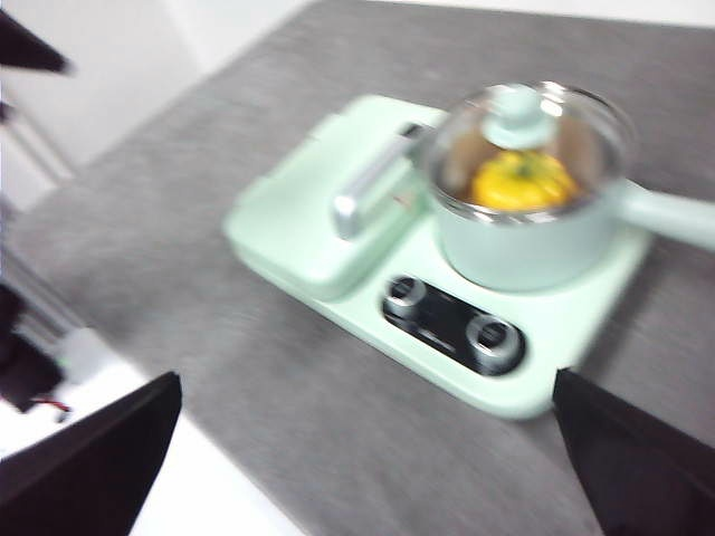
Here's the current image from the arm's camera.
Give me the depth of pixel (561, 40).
744 mm
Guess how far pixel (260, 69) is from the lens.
922 mm
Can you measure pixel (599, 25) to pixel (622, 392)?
590 mm
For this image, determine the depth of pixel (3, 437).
520 mm
